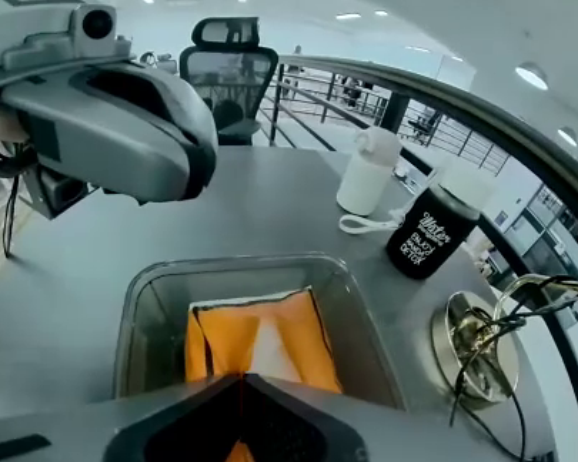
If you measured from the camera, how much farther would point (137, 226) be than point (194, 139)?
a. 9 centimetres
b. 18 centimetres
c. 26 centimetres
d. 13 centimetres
b
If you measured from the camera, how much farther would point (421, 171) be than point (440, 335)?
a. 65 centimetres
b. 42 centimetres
b
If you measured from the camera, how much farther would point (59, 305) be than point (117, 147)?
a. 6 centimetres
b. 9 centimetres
b
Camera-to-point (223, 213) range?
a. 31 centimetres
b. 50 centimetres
a
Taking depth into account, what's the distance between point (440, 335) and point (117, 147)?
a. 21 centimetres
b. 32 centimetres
b
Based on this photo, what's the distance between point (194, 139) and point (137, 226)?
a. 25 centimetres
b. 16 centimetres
a
